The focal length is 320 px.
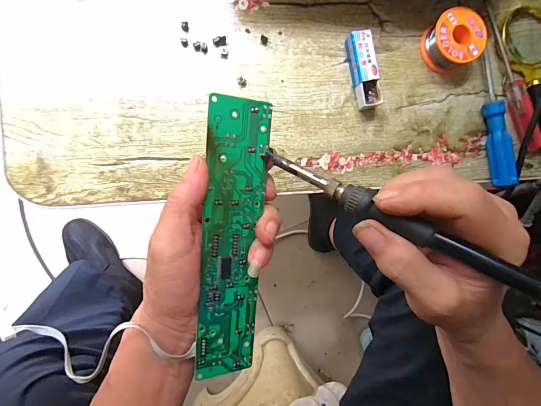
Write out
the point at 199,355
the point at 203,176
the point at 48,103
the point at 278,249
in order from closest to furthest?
the point at 203,176, the point at 199,355, the point at 48,103, the point at 278,249

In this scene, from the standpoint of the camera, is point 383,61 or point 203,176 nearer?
point 203,176

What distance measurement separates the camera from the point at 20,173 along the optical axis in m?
0.299

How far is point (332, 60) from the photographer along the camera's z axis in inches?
13.01

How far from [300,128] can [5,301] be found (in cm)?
82.4

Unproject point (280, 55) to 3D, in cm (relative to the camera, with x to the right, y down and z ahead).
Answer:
(1.0, -14.8, 32.4)

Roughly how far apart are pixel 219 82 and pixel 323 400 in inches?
20.33

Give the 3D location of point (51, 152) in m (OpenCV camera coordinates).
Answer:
(-0.201, -0.046, 0.302)

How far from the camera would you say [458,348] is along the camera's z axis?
9.49 inches

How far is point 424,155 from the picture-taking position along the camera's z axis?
1.118ft

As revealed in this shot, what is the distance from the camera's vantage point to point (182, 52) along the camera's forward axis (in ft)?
1.036

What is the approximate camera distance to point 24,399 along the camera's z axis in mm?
266

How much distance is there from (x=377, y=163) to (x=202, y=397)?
70.2 cm

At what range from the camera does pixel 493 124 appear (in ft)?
1.104

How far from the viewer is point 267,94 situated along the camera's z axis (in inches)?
12.70

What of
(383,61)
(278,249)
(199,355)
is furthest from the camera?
(278,249)

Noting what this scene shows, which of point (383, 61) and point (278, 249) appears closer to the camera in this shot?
point (383, 61)

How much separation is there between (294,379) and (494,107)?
59.0 centimetres

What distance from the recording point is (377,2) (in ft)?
1.102

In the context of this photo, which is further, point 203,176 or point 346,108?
point 346,108

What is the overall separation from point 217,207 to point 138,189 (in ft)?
0.394

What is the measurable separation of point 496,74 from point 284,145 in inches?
10.03

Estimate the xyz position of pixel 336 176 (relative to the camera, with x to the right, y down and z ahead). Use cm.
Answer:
(6.9, -2.8, 33.1)
